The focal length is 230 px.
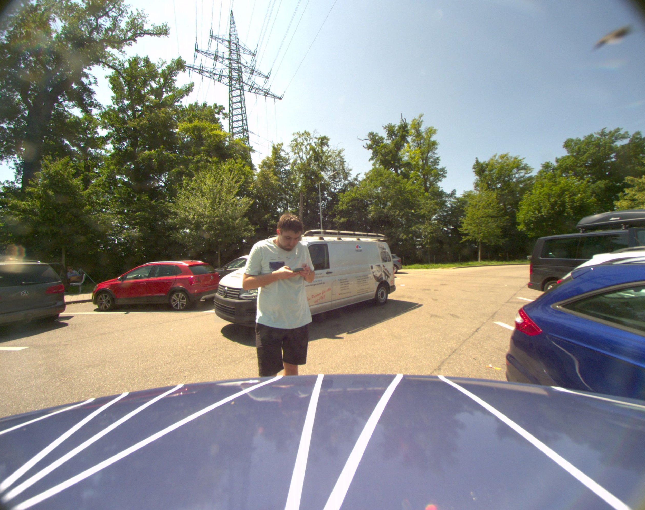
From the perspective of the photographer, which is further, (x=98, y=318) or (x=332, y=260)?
(x=98, y=318)

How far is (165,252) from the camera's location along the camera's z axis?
2111cm

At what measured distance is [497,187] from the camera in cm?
3790

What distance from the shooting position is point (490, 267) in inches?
837

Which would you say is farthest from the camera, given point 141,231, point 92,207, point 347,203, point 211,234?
point 347,203

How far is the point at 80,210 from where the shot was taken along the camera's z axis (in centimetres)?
1214

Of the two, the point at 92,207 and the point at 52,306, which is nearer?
the point at 52,306

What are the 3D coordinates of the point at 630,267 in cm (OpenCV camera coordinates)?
(413, 17, 315)

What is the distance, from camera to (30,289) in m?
5.42

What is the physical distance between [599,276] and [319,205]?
2695 centimetres

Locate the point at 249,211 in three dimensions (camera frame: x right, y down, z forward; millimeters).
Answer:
(-7011, -4173, 22421)

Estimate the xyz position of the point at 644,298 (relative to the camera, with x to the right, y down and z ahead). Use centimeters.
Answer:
(176, 24, 128)

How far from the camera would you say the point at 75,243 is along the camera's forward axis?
1197cm

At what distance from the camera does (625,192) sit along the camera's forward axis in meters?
14.9

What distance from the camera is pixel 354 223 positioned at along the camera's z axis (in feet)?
85.6

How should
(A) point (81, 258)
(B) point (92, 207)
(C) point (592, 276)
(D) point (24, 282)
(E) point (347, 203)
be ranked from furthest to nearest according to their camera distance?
1. (E) point (347, 203)
2. (A) point (81, 258)
3. (B) point (92, 207)
4. (D) point (24, 282)
5. (C) point (592, 276)

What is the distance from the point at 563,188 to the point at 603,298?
33.4 meters

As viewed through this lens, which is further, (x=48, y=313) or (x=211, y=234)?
(x=211, y=234)

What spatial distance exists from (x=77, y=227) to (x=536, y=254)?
1961 cm

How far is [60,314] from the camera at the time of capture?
570 cm

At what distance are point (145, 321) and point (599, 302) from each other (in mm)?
8369

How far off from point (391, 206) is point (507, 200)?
22.2 m

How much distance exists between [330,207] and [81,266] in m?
25.6
